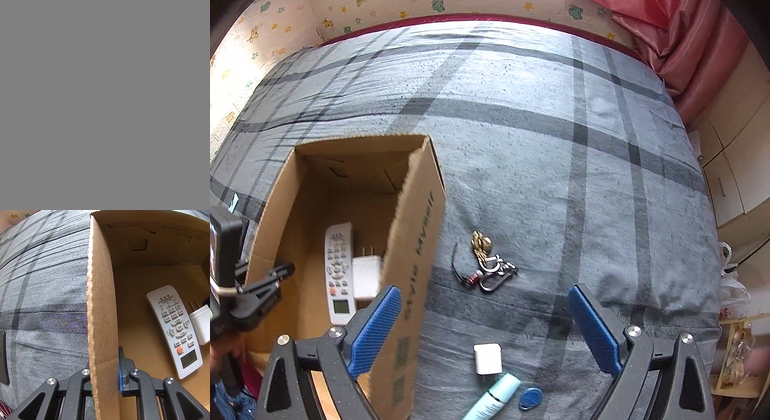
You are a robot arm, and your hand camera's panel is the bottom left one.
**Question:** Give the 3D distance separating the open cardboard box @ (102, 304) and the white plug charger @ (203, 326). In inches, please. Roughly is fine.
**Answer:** 6 inches

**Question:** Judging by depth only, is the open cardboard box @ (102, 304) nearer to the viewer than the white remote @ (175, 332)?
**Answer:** Yes

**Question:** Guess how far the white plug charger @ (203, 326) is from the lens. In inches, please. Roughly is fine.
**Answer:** 5 inches

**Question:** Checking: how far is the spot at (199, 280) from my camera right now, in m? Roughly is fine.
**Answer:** 0.16 metres

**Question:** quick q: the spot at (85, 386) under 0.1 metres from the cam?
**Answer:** Yes

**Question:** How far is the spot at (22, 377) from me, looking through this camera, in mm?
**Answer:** 172 millimetres

